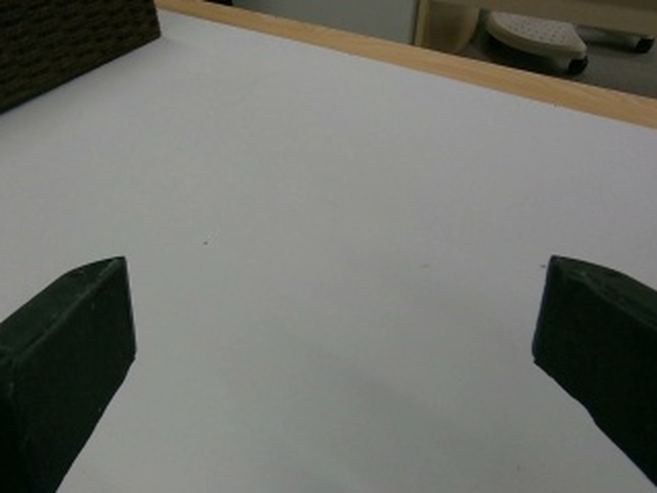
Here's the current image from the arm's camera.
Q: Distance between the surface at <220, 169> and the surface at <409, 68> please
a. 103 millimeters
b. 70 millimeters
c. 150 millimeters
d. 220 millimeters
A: d. 220 millimeters
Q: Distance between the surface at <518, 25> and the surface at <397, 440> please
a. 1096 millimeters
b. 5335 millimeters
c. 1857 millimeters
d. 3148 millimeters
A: c. 1857 millimeters
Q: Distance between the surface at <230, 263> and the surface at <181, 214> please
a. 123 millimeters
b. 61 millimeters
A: b. 61 millimeters
